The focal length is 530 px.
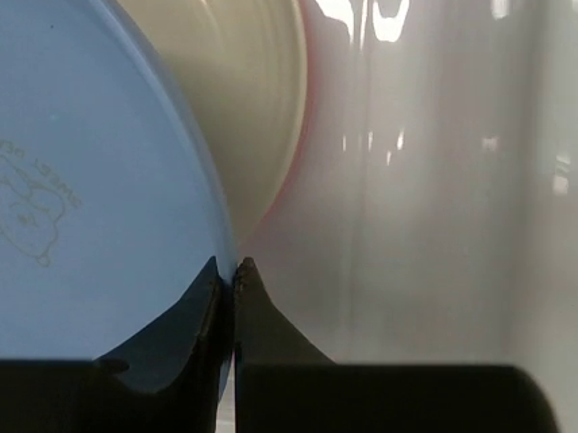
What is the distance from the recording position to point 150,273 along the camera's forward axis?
6.63 inches

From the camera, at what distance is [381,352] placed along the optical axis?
276 mm

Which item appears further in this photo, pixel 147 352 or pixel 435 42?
pixel 435 42

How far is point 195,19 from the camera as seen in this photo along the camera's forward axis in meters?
0.233

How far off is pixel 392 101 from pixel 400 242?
6.8cm

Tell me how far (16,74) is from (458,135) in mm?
189

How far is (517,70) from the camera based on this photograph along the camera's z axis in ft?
0.799

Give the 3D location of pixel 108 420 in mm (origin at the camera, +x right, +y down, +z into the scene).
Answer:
(-13, 15, 38)

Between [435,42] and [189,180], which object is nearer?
[189,180]

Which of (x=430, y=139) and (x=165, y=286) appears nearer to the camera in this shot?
(x=165, y=286)

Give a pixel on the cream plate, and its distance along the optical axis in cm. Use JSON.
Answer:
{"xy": [228, 57], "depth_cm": 23.2}

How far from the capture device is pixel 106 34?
14.4cm

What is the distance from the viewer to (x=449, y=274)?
0.264 m

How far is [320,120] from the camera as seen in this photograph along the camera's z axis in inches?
10.31

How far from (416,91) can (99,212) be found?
158 millimetres

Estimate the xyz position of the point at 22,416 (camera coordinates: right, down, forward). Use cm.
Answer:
(-1.6, 1.2, 3.1)

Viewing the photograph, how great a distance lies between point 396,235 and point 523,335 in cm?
7.7

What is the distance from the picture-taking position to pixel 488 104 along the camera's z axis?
0.248 metres
